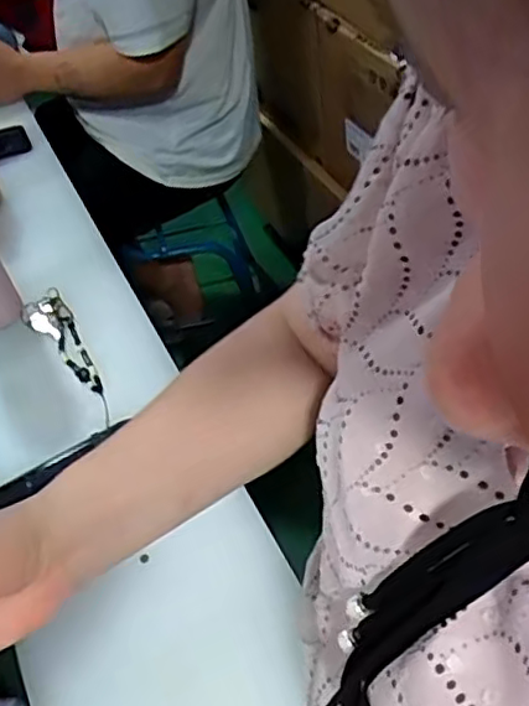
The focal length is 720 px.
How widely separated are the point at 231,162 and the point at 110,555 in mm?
1129

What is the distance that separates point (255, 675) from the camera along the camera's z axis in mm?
604

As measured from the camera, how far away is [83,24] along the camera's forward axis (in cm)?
116.5

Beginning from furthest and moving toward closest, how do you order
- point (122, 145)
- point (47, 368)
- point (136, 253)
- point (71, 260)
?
point (136, 253), point (122, 145), point (71, 260), point (47, 368)

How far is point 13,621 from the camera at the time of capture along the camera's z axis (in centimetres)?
33.4

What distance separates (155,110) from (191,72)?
3.82 inches

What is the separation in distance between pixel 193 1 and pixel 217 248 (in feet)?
2.680

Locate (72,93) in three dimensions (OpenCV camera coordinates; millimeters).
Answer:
(-337, -456, 1247)

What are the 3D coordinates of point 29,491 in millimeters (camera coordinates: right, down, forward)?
(-233, 137, 706)

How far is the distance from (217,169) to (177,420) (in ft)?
3.490

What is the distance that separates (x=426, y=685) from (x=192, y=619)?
0.378m

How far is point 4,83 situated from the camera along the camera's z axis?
48.68 inches

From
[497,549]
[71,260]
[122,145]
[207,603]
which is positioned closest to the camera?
[497,549]

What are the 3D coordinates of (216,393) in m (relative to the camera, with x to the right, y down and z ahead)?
(-0.027, 0.023, 0.406)

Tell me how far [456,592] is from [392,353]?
0.322 ft

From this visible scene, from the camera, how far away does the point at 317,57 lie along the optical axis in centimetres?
131.5

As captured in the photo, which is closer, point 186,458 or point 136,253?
point 186,458

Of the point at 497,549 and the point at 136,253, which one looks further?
the point at 136,253

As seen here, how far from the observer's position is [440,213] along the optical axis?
10.79 inches

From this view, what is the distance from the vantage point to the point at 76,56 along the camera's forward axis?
1.154 m

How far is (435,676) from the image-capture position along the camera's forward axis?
0.259m

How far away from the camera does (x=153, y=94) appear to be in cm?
122.1

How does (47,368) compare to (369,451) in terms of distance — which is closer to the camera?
(369,451)
